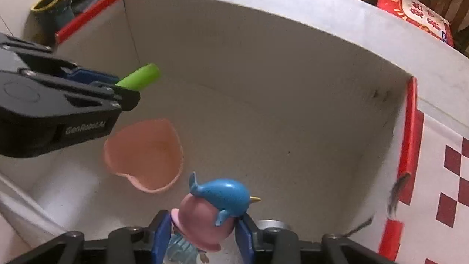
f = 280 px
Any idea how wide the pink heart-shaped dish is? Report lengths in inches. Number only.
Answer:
2.6
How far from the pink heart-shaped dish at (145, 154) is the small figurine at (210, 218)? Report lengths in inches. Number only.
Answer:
5.4
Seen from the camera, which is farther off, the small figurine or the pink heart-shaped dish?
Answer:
pink heart-shaped dish
